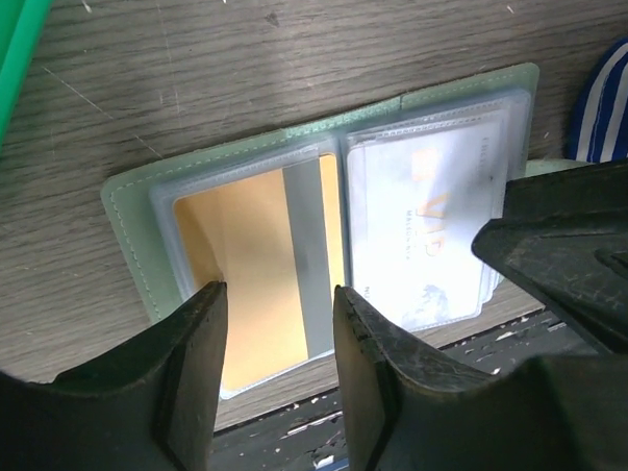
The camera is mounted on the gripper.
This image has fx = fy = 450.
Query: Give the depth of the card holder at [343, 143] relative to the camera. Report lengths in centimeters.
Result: 14.8 cm
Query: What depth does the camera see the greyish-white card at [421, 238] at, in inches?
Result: 6.8 in
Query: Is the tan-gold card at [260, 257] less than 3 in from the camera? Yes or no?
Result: no
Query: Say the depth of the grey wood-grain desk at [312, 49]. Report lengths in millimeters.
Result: 135 mm
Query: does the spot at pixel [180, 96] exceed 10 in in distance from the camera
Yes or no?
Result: no
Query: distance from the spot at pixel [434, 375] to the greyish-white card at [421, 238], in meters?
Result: 0.102 m
